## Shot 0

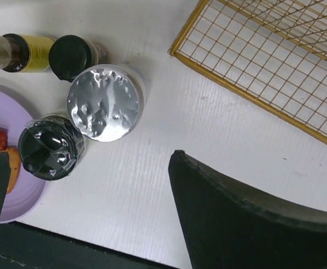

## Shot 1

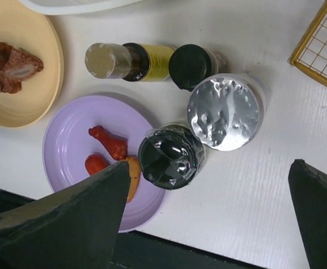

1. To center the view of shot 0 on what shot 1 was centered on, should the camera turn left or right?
left
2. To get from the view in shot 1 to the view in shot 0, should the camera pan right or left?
right
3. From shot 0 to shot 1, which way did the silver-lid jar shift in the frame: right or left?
right
